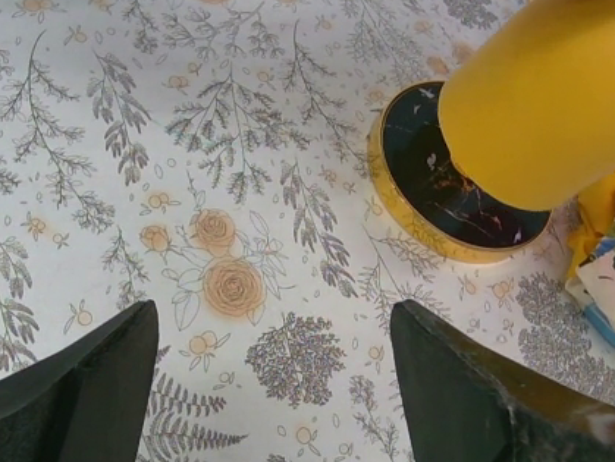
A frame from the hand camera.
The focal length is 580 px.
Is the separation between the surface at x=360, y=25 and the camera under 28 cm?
No.

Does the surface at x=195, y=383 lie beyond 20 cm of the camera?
Yes.

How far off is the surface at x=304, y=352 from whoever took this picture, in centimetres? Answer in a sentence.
The camera sees the surface at x=304, y=352 at a depth of 35.6 cm.

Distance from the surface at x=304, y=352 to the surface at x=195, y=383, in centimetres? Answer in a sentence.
The distance separating the surface at x=195, y=383 and the surface at x=304, y=352 is roughly 7.0 cm.

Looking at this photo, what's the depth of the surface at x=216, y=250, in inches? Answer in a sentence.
The distance between the lens and the surface at x=216, y=250 is 14.4 in.

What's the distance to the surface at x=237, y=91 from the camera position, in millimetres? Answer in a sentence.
From where the picture was taken, the surface at x=237, y=91 is about 427 mm away.

